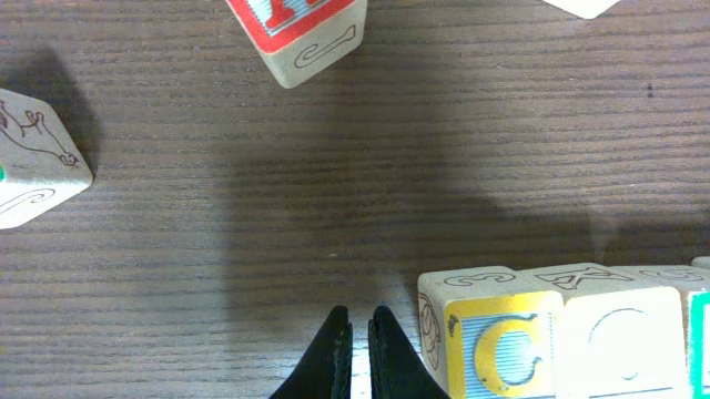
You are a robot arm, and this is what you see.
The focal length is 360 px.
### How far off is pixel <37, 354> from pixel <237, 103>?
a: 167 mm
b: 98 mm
b

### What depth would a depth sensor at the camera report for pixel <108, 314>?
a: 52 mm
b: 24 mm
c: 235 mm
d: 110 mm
d

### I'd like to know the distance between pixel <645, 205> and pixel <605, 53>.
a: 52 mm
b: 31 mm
a

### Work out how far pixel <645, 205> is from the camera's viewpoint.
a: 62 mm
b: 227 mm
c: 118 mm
c

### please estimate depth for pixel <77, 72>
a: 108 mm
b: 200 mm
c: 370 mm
a

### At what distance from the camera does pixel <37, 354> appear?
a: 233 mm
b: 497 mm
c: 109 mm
c

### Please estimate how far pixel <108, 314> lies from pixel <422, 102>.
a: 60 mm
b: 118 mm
b

